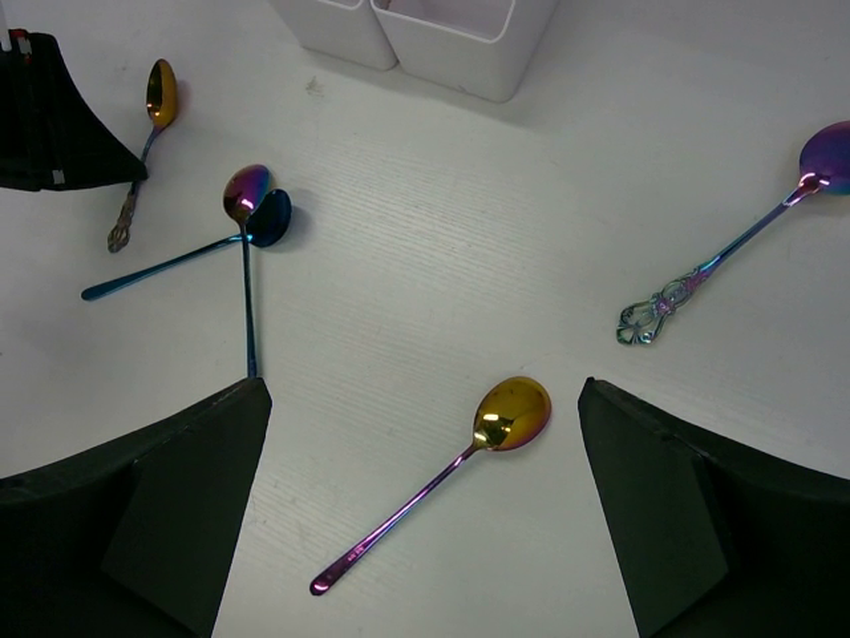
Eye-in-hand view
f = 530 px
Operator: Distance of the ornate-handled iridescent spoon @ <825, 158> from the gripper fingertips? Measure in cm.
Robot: That's about 30.1 cm.
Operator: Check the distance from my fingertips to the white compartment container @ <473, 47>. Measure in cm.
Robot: Around 25.3 cm, I'd say.
